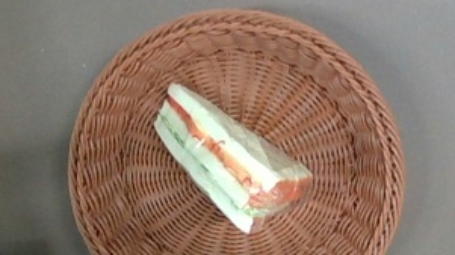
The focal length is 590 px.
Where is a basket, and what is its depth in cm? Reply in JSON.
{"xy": [167, 246], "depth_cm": 56.5}
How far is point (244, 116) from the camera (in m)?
0.545
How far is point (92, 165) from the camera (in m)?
0.530
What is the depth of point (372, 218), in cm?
52.1
